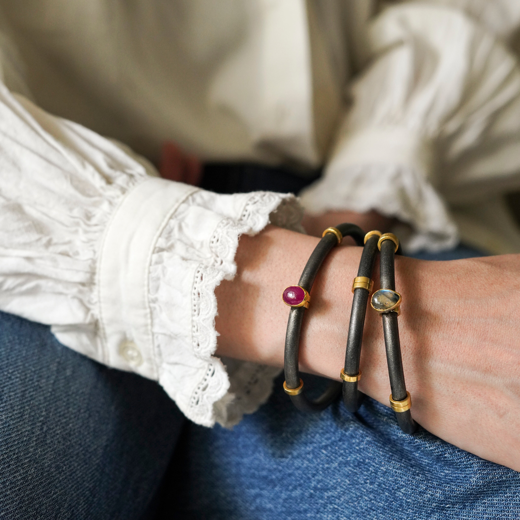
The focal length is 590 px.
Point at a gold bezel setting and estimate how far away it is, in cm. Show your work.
Pixel: (389, 309)
Edges: (370, 300), (400, 305)
Size in the image = √((400 − 370)² + (305 − 300)²) = 30 px
Physical size ≈ 1.1 cm
Depth = focal length × physical size ÷ size in the image = 590 × 1.1 ÷ 30 = 21.6 cm
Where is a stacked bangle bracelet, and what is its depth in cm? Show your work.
Pixel: (390, 329)
Edges: (382, 234), (403, 431)
Size in the image = √((403 − 382)² + (431 − 234)²) = 198 px
Physical size ≈ 7.0 cm
Depth = focal length × physical size ÷ size in the image = 590 × 7.0 ÷ 198 = 20.9 cm
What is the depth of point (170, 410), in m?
0.30
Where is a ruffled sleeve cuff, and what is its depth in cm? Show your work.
Pixel: (178, 293)
Edges: (180, 185), (186, 416)
Size in the image = √((186 − 180)² + (416 − 185)²) = 231 px
Physical size ≈ 9.4 cm
Depth = focal length × physical size ÷ size in the image = 590 × 9.4 ÷ 231 = 24.0 cm
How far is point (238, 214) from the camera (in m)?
0.24
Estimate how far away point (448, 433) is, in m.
0.22
